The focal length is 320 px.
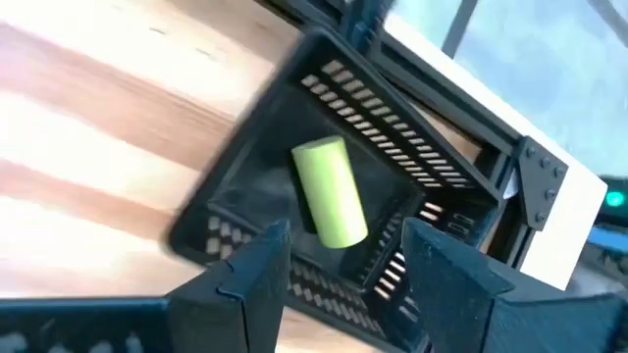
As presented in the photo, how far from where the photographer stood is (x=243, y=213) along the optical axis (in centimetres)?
18.7

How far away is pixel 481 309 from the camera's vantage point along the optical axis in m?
0.062

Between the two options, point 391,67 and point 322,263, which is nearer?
point 391,67

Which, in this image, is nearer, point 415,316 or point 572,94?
point 415,316

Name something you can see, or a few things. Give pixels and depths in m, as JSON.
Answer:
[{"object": "light green cylinder block", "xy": [330, 191], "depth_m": 0.185}]

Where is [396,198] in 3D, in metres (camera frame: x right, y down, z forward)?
(0.055, 0.015, 0.229)

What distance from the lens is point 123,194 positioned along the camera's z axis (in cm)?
16.3

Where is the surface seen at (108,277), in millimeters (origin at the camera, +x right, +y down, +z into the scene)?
(-111, 52, 166)

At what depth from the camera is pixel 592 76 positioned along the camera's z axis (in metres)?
1.599

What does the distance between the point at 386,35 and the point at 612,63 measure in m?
2.165

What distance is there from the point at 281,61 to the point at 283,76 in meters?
0.056

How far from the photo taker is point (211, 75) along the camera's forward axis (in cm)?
17.1

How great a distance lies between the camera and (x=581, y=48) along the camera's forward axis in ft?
5.052

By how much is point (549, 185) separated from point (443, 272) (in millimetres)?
243

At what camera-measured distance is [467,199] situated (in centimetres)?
20.4

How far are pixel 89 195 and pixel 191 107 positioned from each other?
0.067 metres

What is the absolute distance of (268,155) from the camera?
18.8 cm

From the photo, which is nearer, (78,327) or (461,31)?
(78,327)
